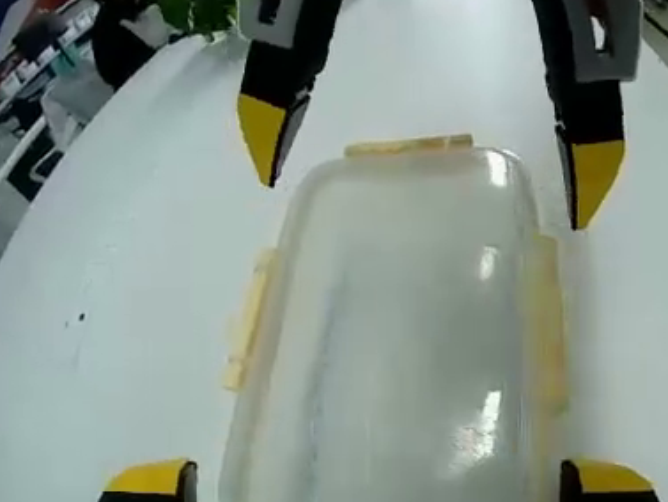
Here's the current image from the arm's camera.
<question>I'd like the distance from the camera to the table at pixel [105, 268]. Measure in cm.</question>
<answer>36.9 centimeters</answer>
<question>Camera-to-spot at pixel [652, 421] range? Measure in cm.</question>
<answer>11.7 centimeters</answer>
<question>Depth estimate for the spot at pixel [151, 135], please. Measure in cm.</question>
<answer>54.8 centimeters</answer>
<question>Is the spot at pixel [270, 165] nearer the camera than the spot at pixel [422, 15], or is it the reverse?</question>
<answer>the spot at pixel [270, 165]</answer>
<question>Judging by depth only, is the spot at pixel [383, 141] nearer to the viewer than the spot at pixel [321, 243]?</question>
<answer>nope</answer>
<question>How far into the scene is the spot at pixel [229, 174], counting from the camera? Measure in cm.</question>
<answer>36.0 centimeters</answer>
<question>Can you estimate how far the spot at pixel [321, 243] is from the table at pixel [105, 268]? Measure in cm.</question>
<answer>27.8 centimeters</answer>
